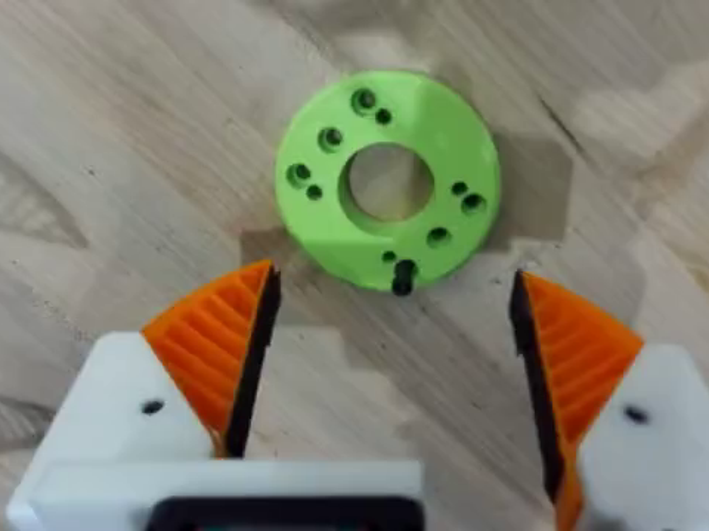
> I need to know which of point (550, 86) and point (519, 480) is farther from the camera. Tell me briefly.
Comparing how far point (550, 86) and point (519, 480) are from the camera, the farther is point (519, 480).
> What's the depth of point (263, 146) in this frame? Tell me briefly.
Along the camera's viewing axis, point (263, 146) is 23.2 centimetres out.
> Under 50 centimetres from the camera, point (349, 345)?
yes
> Is the gap between the camera and point (158, 483) smaller than 5 centimetres?
no
> Estimate, in the real 3D scene, the distance from point (476, 406) to point (395, 400). Tell me briefly.
The Euclidean distance from point (476, 406) to point (395, 400) measures 4.1 centimetres.
> How far off is point (550, 86) from point (158, 483)? Tell me briefly.
The straight-line distance between point (158, 483) and point (550, 86) is 19.1 centimetres.
> How far is point (263, 146) from point (349, 345)? Tell me briefly.
Point (263, 146) and point (349, 345) are 10.1 centimetres apart.
> Please report the distance between the lens and point (476, 406). Tell me briefly.
The distance from the camera to point (476, 406) is 26.7 centimetres.
